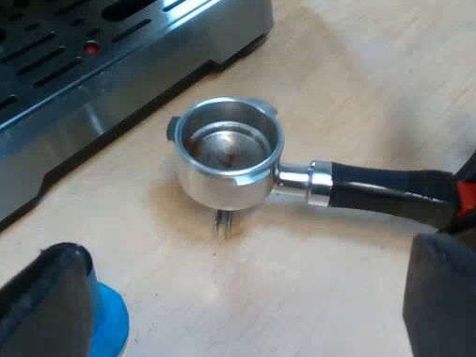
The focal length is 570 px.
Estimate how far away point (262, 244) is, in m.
0.346
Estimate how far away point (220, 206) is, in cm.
30.9
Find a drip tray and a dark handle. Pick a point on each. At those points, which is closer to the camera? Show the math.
Drip tray: pixel (43, 66), depth ≈ 35.1 cm
Dark handle: pixel (422, 197), depth ≈ 31.5 cm
Comparison: 31.5 < 35.1
Closer to the camera: dark handle
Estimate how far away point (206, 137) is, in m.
0.328
